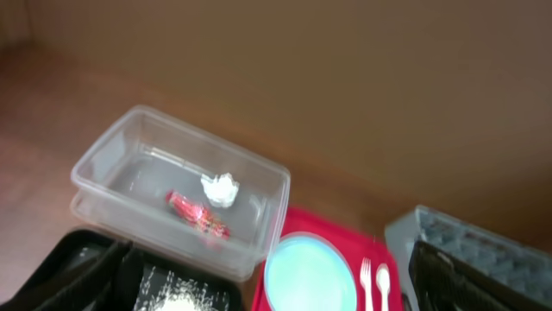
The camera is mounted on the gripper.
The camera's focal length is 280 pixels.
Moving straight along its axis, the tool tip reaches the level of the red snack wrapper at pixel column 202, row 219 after 330 millimetres.
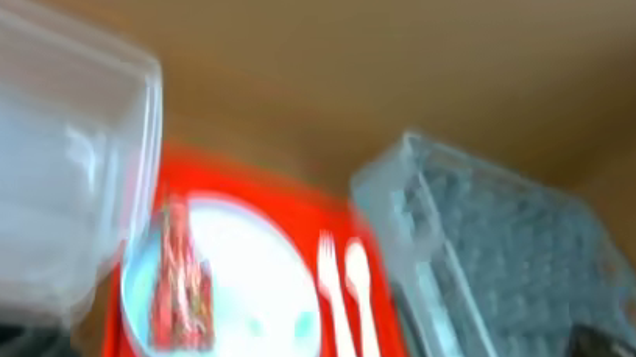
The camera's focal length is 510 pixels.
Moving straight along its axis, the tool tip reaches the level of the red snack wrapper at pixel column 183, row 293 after 246 millimetres.
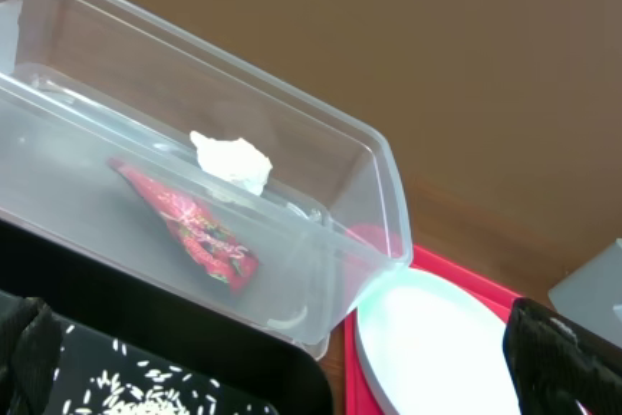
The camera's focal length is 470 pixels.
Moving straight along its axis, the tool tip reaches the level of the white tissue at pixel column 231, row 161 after 266 millimetres.
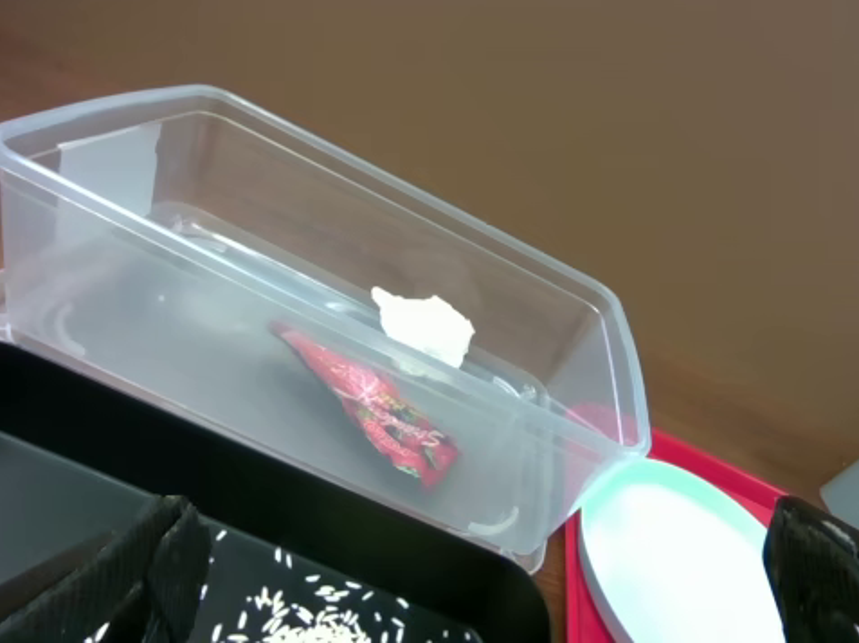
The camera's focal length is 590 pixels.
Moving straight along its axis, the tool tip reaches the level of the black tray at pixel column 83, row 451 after 124 millimetres.
